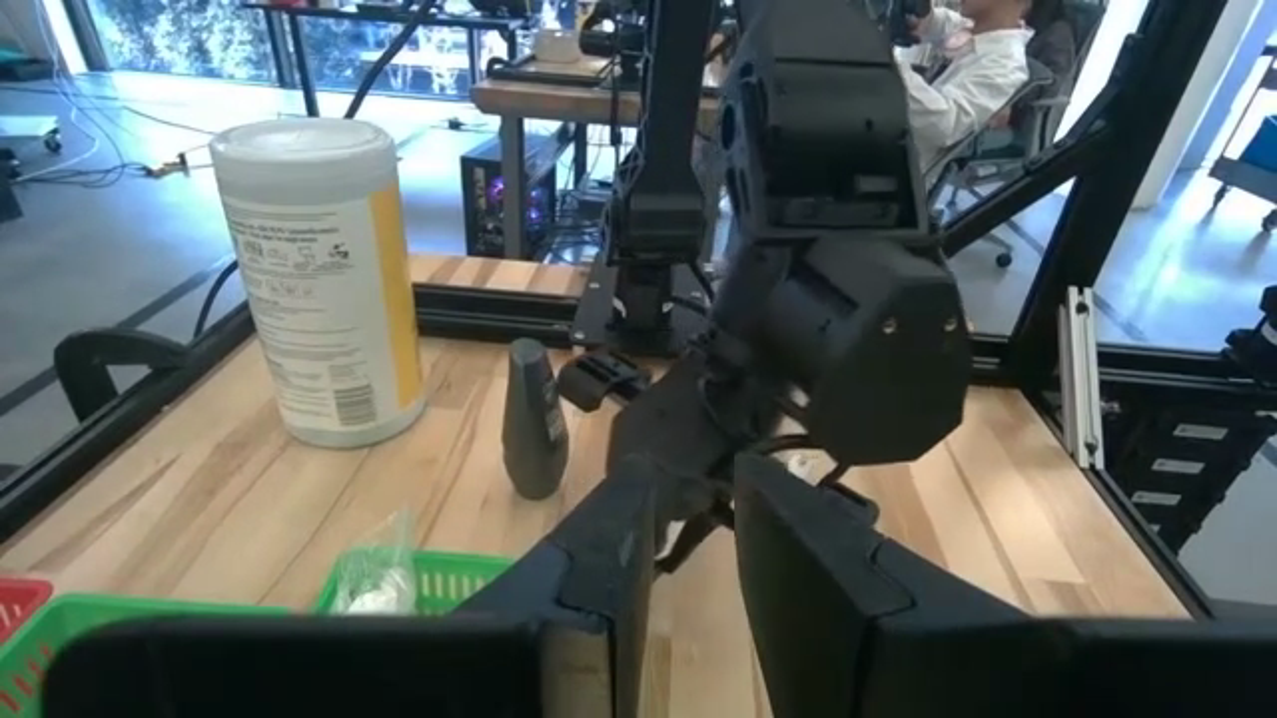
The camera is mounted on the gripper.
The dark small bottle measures 3.8 cm across.
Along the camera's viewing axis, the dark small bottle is 41.0 cm out.
